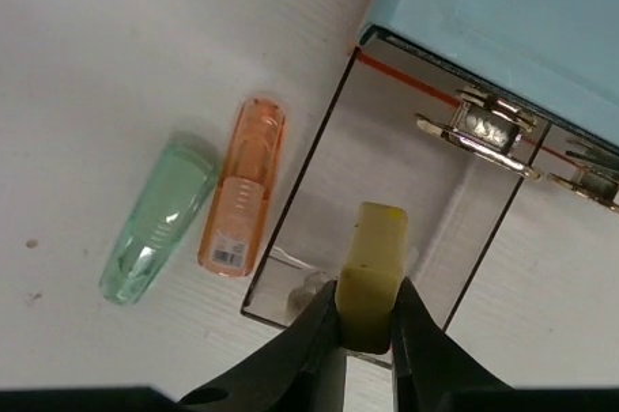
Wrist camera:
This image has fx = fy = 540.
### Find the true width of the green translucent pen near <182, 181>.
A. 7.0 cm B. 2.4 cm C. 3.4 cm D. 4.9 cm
B

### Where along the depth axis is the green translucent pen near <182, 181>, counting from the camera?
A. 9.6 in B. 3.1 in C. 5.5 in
A

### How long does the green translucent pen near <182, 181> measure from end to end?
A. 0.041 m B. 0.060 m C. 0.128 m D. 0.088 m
D

